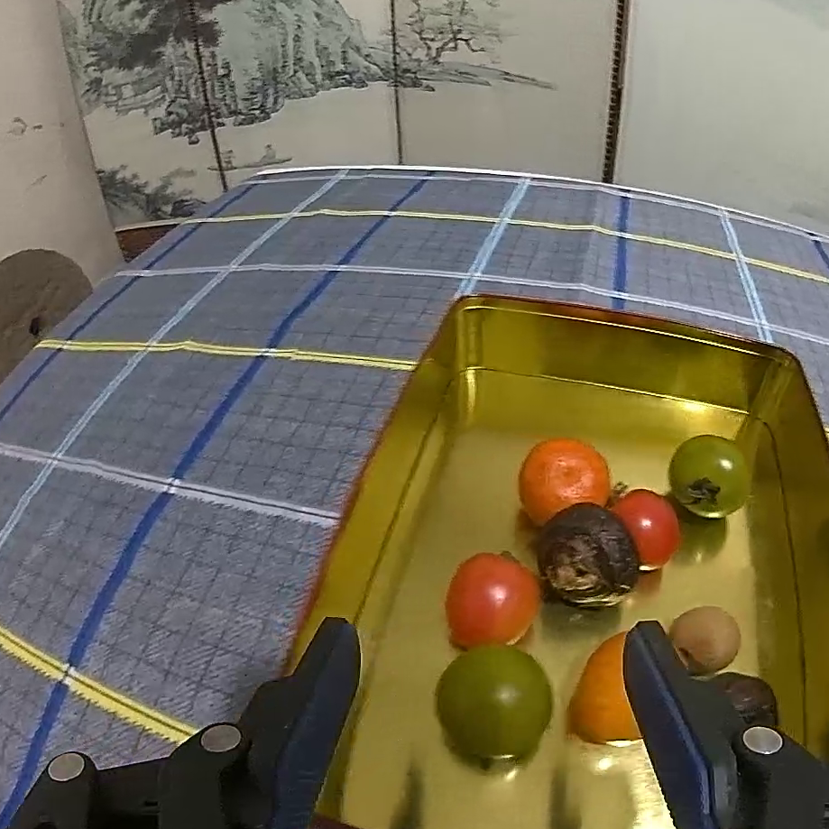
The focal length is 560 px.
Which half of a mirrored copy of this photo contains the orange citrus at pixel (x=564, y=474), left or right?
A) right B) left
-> B
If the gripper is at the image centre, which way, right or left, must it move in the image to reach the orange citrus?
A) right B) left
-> A
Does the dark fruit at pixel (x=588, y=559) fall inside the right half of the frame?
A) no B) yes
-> B
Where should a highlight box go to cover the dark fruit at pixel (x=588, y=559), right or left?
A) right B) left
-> A
